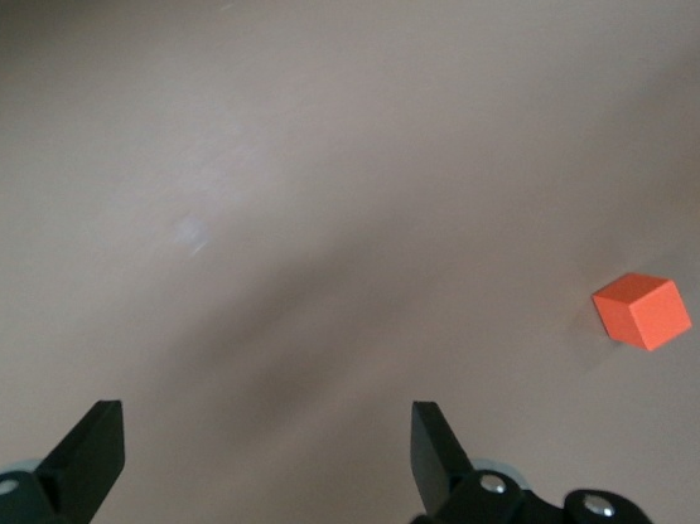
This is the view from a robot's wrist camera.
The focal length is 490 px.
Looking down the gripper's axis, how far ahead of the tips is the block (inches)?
10.7
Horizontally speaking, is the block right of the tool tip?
Yes
